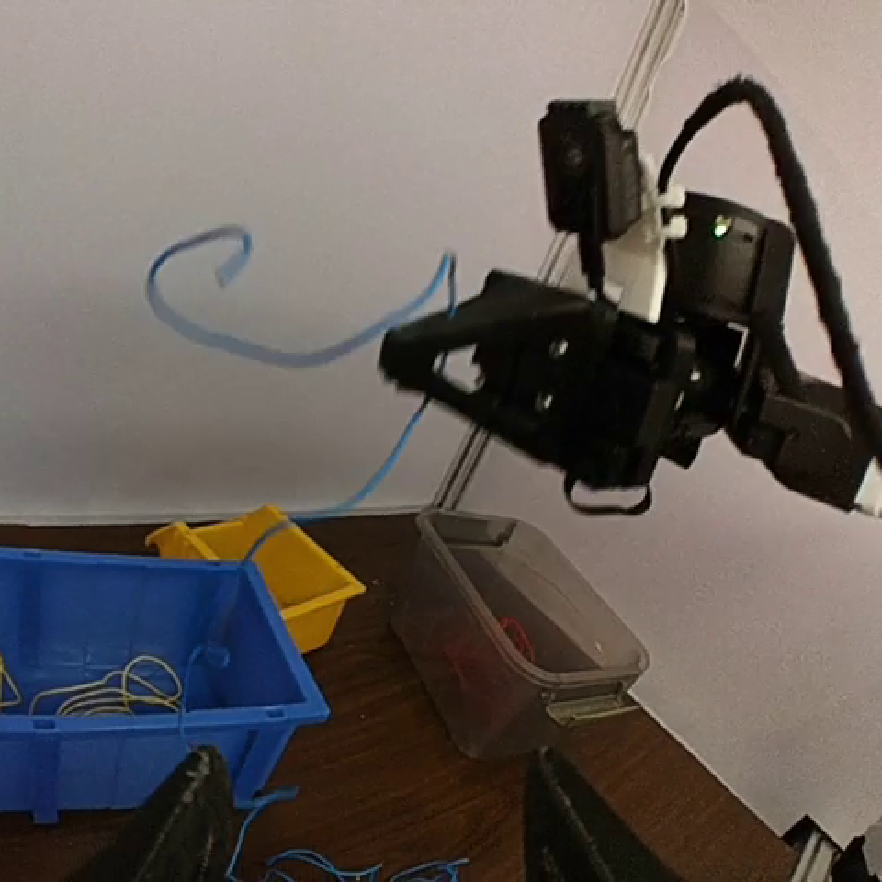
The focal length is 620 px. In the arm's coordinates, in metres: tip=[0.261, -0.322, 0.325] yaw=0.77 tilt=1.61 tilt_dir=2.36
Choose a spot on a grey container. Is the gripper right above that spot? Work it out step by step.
Grey container: at (474, 666)
Going straight down, the gripper lands: below the image
Gap right in the image: about 0.175 m
Gap up in the image: about 0.339 m
Image right, in the arm's axes = (cos(yaw), sin(yaw)) = (cos(0.77), sin(0.77)) = (0.718, 0.696)
Image up, in the arm's axes = (-sin(yaw), cos(yaw)) = (-0.696, 0.718)
Move = gap right * image right + gap up * image up = 0.175 * (0.718, 0.696) + 0.339 * (-0.696, 0.718) = (-0.110, 0.365) m
Goal = tip + move = (0.261, -0.322) + (-0.110, 0.365) = (0.151, 0.043) m
Distance to move = sqrt((-0.110)^2 + 0.365^2) = 0.381 m
Lined up (within 0.02 m)? 0.381 >= 0.02, so no
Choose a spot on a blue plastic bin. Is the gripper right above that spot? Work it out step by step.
Blue plastic bin: at (67, 616)
Going straight down, the gripper lands: below the image
Gap right in the image: about -0.150 m
Gap up in the image: about 0.265 m
Image right, in the arm's axes = (cos(yaw), sin(yaw)) = (cos(0.77), sin(0.77)) = (0.718, 0.696)
Image up, in the arm's axes = (-sin(yaw), cos(yaw)) = (-0.696, 0.718)
Move = gap right * image right + gap up * image up = -0.150 * (0.718, 0.696) + 0.265 * (-0.696, 0.718) = (-0.292, 0.086) m
Goal = tip + move = (0.261, -0.322) + (-0.292, 0.086) = (-0.031, -0.236) m
Distance to move = sqrt((-0.292)^2 + 0.086^2) = 0.304 m
Lined up (within 0.02 m)? 0.304 >= 0.02, so no
